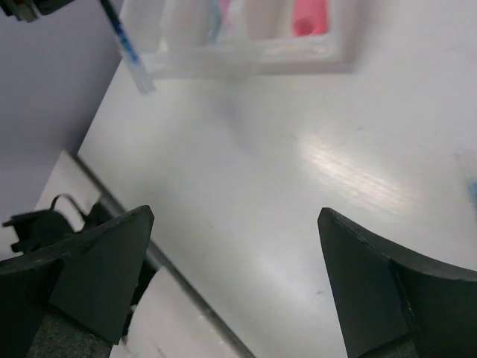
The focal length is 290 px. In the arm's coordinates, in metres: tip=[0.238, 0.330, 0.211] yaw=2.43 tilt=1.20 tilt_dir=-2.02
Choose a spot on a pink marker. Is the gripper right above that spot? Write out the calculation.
Pink marker: at (310, 13)
Going straight down, the gripper lands at: (342, 233)
Offset right in the picture ≈ -0.002 m
Offset up in the picture ≈ 0.238 m
Picture right, in the arm's axes = (cos(yaw), sin(yaw)) = (cos(2.43), sin(2.43)) = (-0.757, 0.653)
Picture up, in the arm's axes = (-sin(yaw), cos(yaw)) = (-0.653, -0.757)
Move = offset right × picture right + offset up × picture up = -0.002 × (-0.757, 0.653) + 0.238 × (-0.653, -0.757) = (-0.154, -0.181) m
New position = tip + move = (0.238, 0.330) + (-0.154, -0.181) = (0.084, 0.149) m
Distance to move = √((-0.154)² + (-0.181)²) = 0.238 m
Lined up (within 0.02 m)? 0.238 ≥ 0.02, so no
